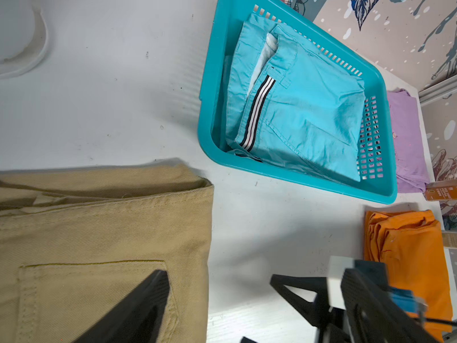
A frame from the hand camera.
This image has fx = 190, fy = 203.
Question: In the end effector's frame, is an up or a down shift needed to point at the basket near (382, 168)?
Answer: down

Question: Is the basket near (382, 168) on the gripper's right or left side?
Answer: right

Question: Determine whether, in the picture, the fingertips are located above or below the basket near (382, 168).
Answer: below

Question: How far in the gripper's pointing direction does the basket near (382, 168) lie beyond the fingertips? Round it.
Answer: roughly 10 in

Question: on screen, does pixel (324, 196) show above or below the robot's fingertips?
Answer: above

